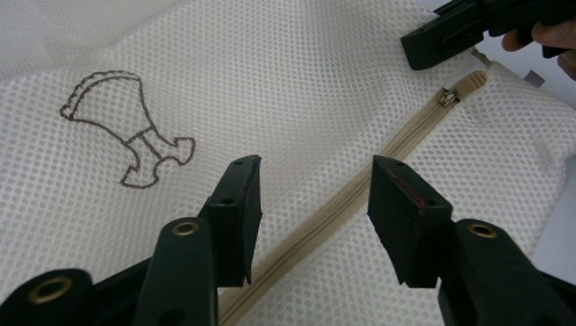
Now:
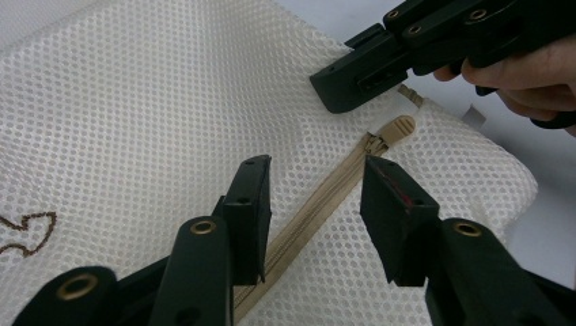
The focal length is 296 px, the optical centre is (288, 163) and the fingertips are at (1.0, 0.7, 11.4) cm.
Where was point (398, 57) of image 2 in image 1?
[478, 20]
